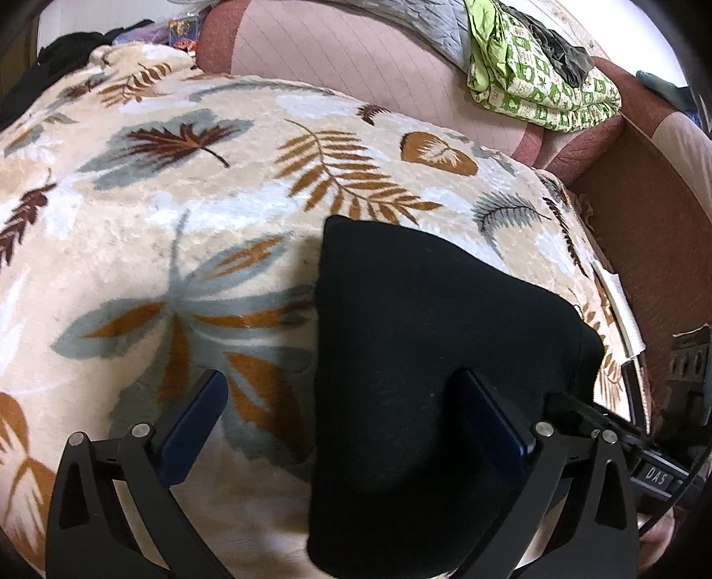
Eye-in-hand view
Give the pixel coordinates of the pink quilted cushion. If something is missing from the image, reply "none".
(356, 58)
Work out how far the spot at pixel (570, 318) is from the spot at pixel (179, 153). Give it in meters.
Estimated: 0.323 metres.
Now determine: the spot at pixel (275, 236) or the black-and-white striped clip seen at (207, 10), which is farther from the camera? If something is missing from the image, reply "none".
none
